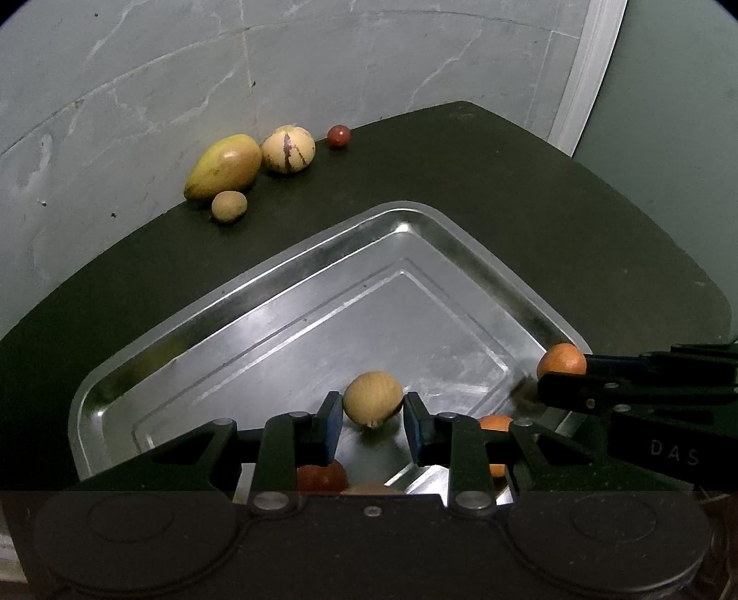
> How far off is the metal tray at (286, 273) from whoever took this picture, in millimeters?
224 millimeters
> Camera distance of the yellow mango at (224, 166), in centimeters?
24.1 centimeters
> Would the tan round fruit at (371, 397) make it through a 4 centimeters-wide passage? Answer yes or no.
Yes
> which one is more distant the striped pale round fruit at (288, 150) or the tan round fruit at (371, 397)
The striped pale round fruit
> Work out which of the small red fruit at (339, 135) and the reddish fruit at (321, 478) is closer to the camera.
The reddish fruit
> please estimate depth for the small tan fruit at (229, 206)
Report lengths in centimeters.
24.4 centimeters
